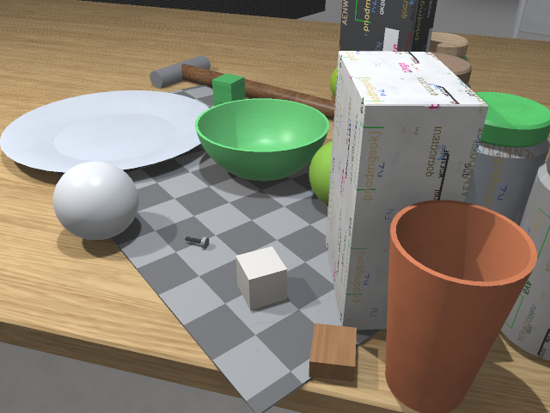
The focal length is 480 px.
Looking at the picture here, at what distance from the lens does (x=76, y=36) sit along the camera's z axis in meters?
1.021

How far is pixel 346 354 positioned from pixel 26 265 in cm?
27.1

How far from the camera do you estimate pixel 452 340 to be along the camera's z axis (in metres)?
0.237

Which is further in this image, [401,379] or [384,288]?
[384,288]

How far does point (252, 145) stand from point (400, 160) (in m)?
0.324

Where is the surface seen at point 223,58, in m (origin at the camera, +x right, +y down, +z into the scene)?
(-0.096, -0.278, 0.905)

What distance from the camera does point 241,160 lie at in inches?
18.19

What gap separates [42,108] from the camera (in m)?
0.636

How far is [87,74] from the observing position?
815mm

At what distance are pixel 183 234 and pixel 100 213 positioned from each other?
74 mm

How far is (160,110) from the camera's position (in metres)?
0.658

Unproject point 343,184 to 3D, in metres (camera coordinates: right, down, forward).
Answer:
(0.046, -0.015, 0.319)

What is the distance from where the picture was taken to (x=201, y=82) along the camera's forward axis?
2.500 ft

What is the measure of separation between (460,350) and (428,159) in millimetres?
103

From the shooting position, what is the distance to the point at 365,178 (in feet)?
0.878

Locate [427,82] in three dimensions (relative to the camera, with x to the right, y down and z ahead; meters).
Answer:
(0.090, -0.073, 0.275)

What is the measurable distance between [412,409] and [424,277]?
10.9cm

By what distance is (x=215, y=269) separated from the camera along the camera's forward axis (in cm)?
39.3

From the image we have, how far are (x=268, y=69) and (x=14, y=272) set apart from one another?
1.893 ft
